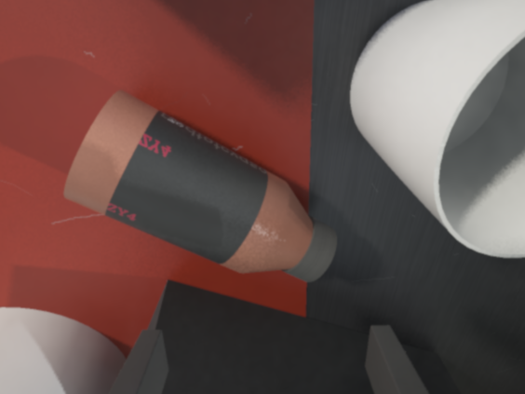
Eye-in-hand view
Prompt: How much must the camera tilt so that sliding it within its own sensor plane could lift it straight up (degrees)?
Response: 61

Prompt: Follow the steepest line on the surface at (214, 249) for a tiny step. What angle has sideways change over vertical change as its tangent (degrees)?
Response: 72

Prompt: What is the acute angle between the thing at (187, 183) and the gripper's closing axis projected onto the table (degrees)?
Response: 33

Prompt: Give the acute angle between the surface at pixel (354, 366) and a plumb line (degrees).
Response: 0

